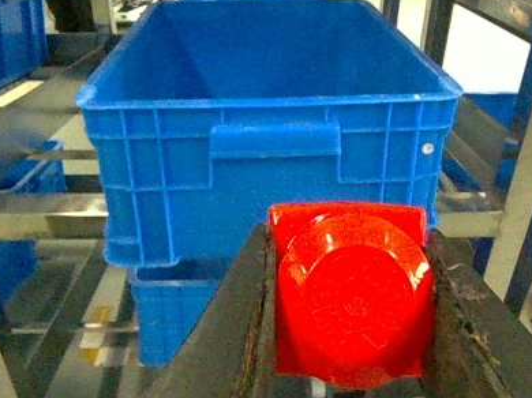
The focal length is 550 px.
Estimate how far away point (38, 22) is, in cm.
116.5
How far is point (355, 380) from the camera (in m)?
0.086
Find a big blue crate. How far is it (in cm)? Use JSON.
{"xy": [224, 115], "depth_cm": 44.2}
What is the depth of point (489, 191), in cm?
63.9
